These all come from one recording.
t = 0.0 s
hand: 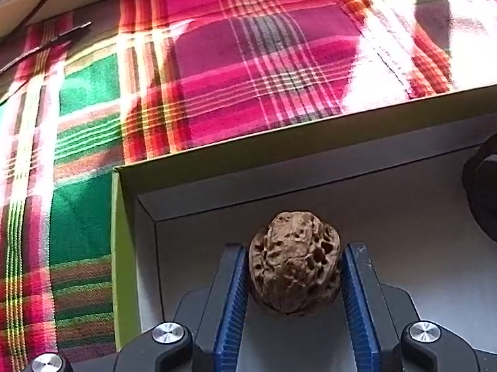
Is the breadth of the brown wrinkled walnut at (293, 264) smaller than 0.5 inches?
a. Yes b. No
b. No

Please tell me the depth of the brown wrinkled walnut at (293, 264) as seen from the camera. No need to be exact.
4 inches.

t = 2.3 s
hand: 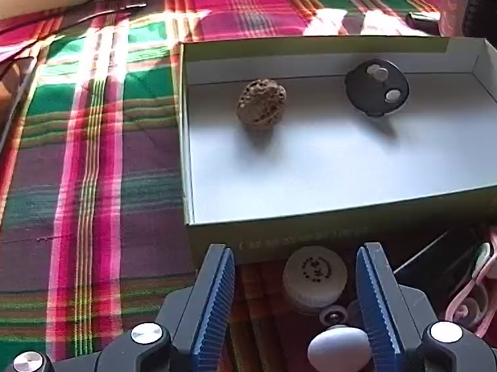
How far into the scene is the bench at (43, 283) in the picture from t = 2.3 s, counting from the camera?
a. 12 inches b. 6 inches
b. 6 inches

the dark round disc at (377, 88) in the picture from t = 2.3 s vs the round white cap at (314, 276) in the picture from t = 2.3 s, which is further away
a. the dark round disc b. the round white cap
a. the dark round disc

